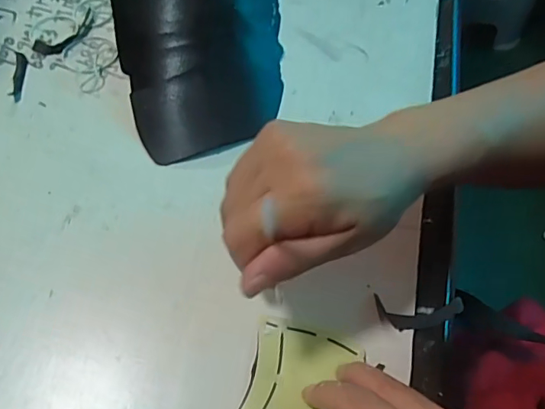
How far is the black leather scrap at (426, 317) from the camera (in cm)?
32.3
